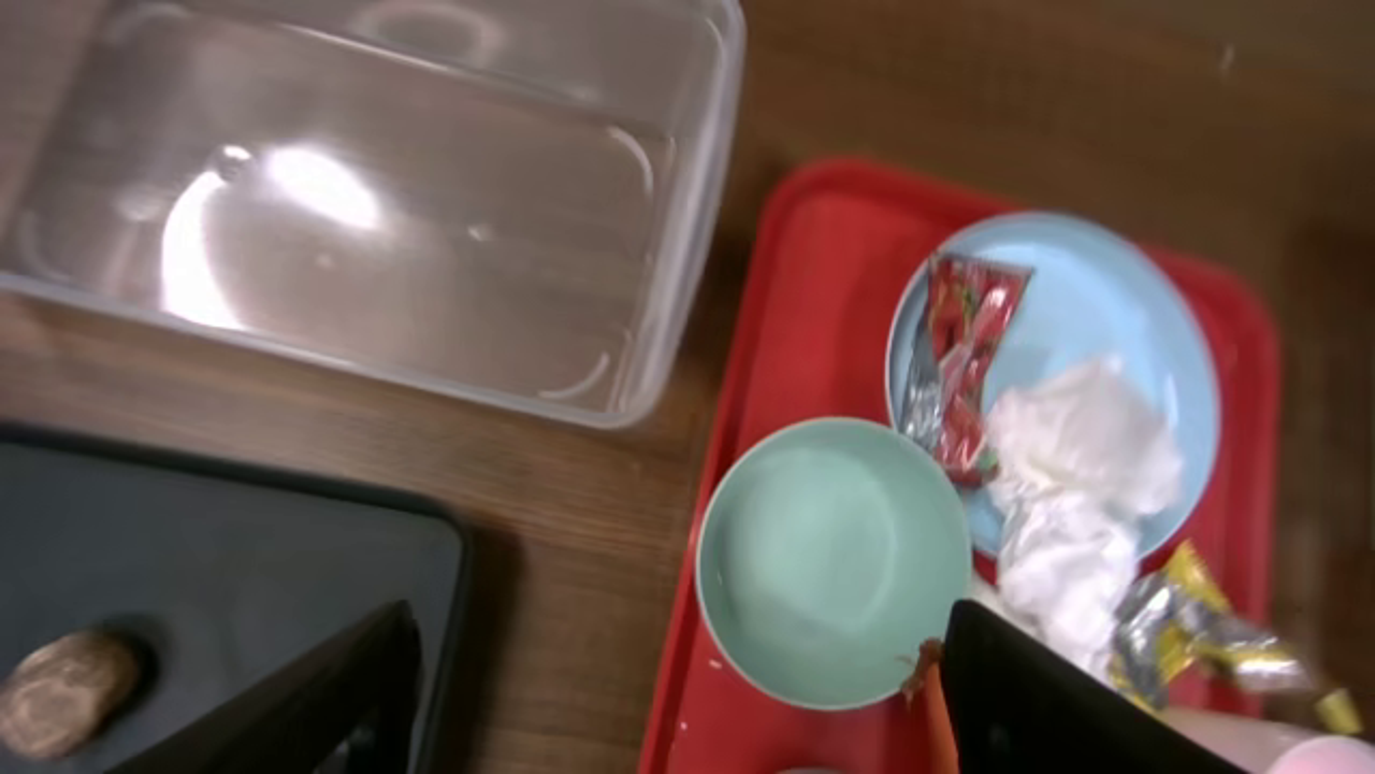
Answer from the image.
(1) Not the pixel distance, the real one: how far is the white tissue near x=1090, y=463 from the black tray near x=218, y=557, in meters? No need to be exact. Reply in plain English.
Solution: The segment joining the white tissue near x=1090, y=463 and the black tray near x=218, y=557 has a length of 0.39 m.
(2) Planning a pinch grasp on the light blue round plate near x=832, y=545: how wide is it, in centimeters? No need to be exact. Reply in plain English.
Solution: The physical width of the light blue round plate near x=832, y=545 comes out to 12 cm.
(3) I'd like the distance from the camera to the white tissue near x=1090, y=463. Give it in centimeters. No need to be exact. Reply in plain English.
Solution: The range from the camera to the white tissue near x=1090, y=463 is 31 cm.
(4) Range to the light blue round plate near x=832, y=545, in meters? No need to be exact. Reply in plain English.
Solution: In this image, the depth of the light blue round plate near x=832, y=545 is roughly 0.34 m.
